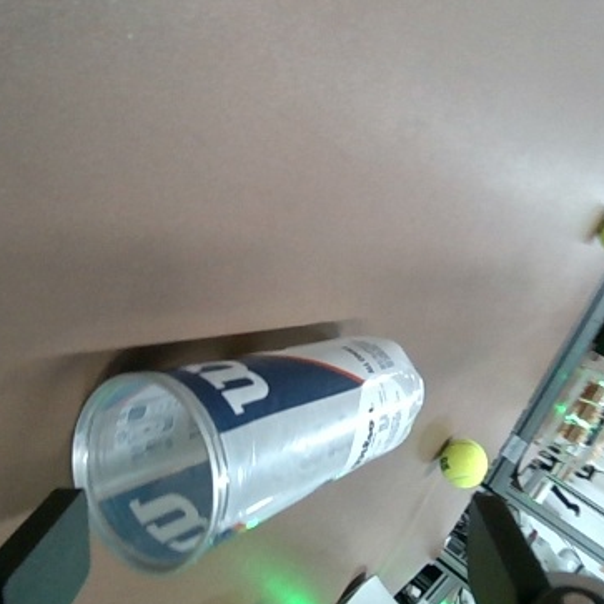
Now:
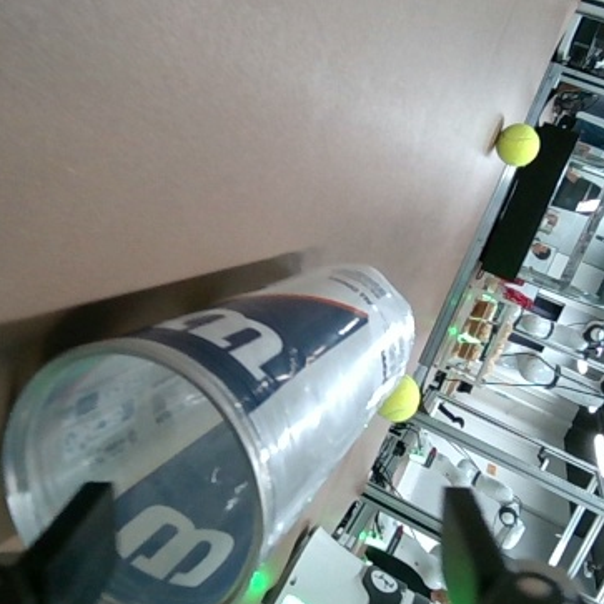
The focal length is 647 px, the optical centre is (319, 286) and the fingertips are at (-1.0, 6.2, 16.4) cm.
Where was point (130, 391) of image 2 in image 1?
[171, 410]
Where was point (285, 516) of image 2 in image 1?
[240, 513]
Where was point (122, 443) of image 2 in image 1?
[159, 446]
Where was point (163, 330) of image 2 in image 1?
[184, 371]
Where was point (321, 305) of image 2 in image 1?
[319, 368]
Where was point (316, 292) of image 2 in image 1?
[323, 357]
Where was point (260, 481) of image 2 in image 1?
[216, 483]
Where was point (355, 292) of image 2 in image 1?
[360, 361]
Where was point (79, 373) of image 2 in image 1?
[130, 391]
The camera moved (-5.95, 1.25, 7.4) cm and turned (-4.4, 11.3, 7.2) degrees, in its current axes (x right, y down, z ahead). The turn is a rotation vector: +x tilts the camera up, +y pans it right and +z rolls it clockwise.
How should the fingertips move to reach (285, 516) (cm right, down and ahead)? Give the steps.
Match in image 1: (240, 513)
Lens distortion: small
Corrected for the turn = (240, 513) rotated by (4.4, -11.3, -7.2) degrees = (137, 483)
Parallax in x = 137 - 285 = -148 px
Pixels from centre = 137 - 319 = -182 px
Depth = (focal length · move right - pixels from centre · move ahead) / parallax = (647 · (-5.95) - (-182) · 7.4) / (-148) = (-3849.65 - (-1346.8)) / (-148) = -2502.85 / (-148) = 16.9 cm
Right of the camera = (x - centre x) · depth / focal length = (285 - 319) · 16.9 / 647 = -0.9 cm
Down from the camera = (y - centre y) · depth / focal length = (516 - 286) · 16.9 / 647 = 6.0 cm
From the fingertips = (right, down, depth) - fingertips = (-0.9, 6.0, 16.9) - (-1.0, 6.2, 16.4) = (0.1, -0.2, 0.5) cm
Between the fingers? yes
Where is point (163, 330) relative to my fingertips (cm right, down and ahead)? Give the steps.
Match in image 1: (184, 371)
Lens distortion: small
Corrected for the turn = (184, 371) rotated by (4.4, -11.3, -7.2) degrees = (55, 350)
Parallax in x = 55 - 163 = -108 px
Pixels from centre = 55 - 319 = -264 px
Depth = (focal length · move right - pixels from centre · move ahead) / parallax = (647 · (-5.95) - (-264) · 7.4) / (-108) = (-3849.65 - (-1953.6)) / (-108) = -1896.05 / (-108) = 17.6 cm
Right of the camera = (x - centre x) · depth / focal length = (163 - 319) · 17.6 / 647 = -4.2 cm
Down from the camera = (y - centre y) · depth / focal length = (330 - 286) · 17.6 / 647 = 1.2 cm
From the fingertips = (right, down, depth) - fingertips = (-4.2, 1.2, 17.6) - (-1.0, 6.2, 16.4) = (-3.2, -5.0, 1.2) cm
Between the fingers? no
